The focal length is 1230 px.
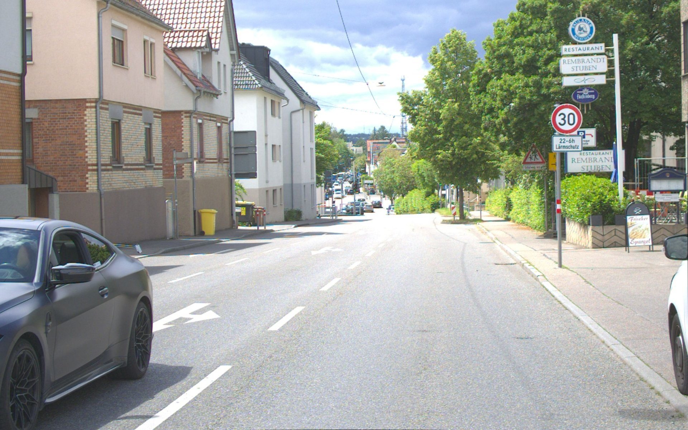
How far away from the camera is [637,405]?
30.6 feet

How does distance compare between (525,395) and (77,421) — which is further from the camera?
(525,395)

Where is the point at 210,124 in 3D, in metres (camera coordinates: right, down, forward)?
(-5.61, -3.65, 52.60)

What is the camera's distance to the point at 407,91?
7258 centimetres

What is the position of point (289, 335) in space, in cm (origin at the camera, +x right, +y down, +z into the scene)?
(-60, 144, 1421)

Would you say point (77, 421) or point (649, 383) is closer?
point (77, 421)

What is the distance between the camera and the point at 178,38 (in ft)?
169

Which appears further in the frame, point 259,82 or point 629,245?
point 259,82

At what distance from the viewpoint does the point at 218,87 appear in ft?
170

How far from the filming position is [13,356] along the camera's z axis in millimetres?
7374

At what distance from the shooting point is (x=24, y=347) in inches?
305

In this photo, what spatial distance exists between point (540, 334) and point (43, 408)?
746 centimetres

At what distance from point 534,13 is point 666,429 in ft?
113

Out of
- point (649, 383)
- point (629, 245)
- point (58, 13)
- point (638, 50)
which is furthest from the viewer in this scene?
point (638, 50)

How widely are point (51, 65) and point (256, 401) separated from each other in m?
28.6

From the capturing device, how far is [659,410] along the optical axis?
361 inches

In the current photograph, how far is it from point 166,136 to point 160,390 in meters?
34.5

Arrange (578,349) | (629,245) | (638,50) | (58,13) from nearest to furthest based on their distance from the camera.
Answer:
(578,349)
(629,245)
(58,13)
(638,50)

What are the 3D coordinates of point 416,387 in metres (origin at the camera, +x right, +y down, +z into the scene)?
(0.63, 1.48, 10.31)

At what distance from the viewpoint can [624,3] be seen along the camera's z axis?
40.3 meters

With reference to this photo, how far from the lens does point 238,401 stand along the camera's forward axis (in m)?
9.60

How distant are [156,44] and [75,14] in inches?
252

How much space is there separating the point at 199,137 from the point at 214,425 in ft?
137
